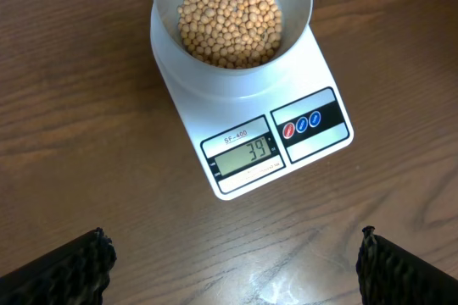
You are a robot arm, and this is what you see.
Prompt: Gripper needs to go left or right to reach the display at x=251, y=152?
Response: Right, judging by the image.

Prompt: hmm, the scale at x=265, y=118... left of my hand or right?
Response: It's right for the scale at x=265, y=118.

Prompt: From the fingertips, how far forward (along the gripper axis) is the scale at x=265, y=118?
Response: Still 180 mm.

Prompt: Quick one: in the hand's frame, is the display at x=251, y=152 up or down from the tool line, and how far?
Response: Move the gripper 43 mm down.

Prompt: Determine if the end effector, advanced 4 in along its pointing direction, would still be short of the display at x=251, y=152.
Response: Yes

